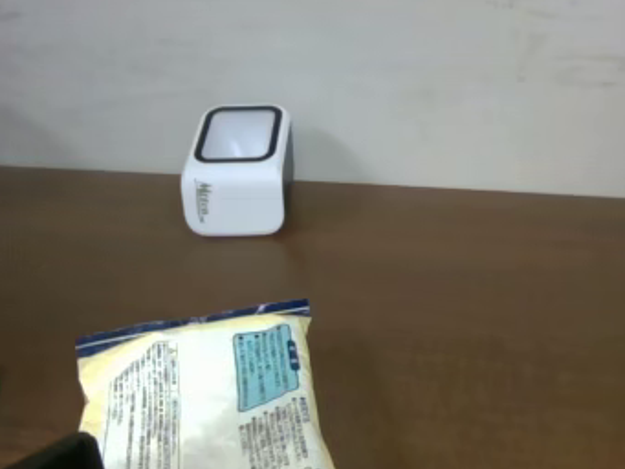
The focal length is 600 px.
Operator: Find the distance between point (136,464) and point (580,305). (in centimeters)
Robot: Around 31.0 centimeters, point to point.
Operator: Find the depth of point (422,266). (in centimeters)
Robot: Roughly 48.3 centimeters from the viewpoint.
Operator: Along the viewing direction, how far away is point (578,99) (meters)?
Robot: It's 0.539 meters away.
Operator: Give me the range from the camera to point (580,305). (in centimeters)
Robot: Close to 41.4 centimeters.
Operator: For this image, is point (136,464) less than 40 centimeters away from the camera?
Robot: yep
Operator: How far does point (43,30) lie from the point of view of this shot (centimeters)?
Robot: 68.1 centimeters, roughly.
